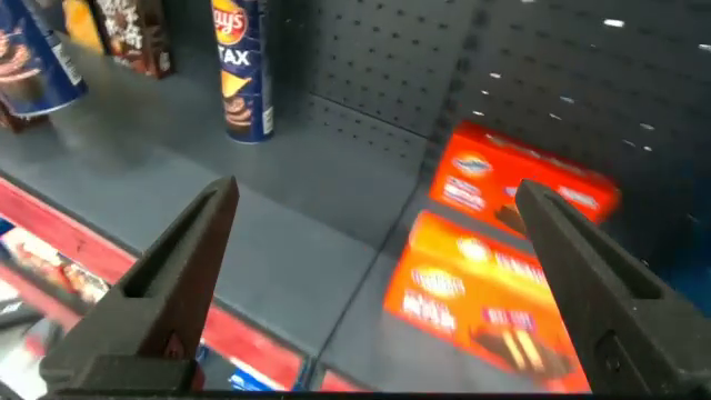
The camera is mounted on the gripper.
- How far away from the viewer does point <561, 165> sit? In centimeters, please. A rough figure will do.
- around 39 centimeters
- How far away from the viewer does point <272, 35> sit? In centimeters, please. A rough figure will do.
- around 47 centimeters
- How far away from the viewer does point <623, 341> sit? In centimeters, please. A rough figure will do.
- around 7 centimeters
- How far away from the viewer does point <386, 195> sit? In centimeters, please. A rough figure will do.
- around 45 centimeters
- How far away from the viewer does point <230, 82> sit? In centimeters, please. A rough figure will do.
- around 43 centimeters
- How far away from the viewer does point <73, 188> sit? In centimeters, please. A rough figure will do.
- around 39 centimeters
